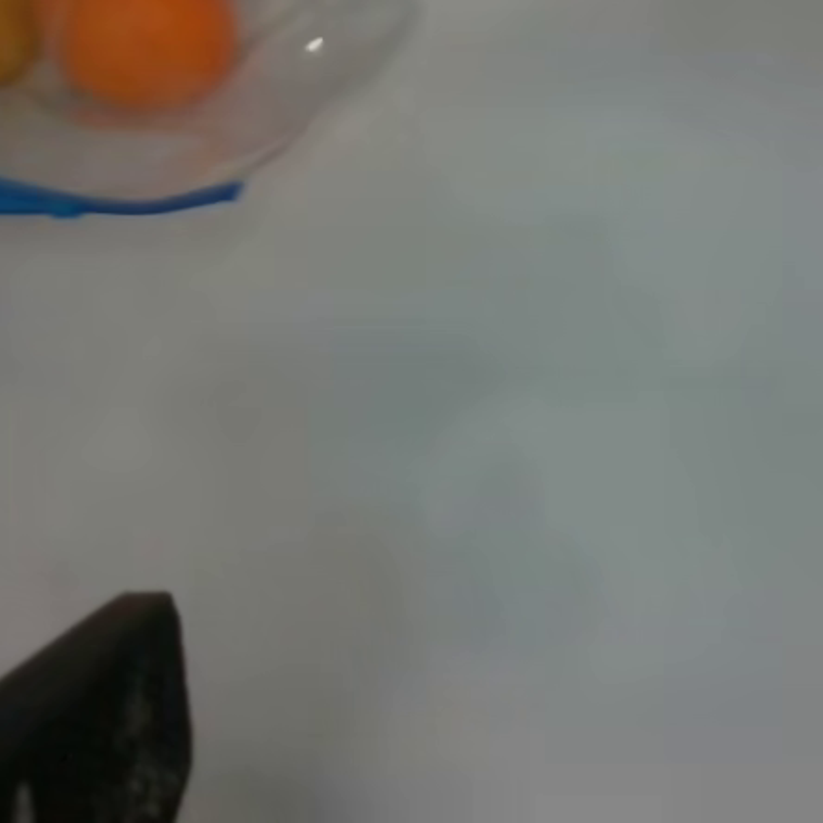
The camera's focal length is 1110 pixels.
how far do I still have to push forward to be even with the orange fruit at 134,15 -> about 32.9 cm
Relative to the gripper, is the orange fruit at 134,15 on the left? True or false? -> true
